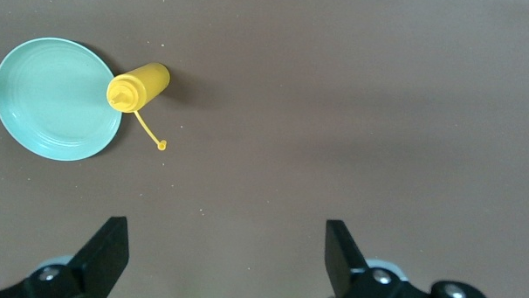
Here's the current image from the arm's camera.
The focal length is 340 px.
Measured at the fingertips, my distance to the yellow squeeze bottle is 10.8 inches.
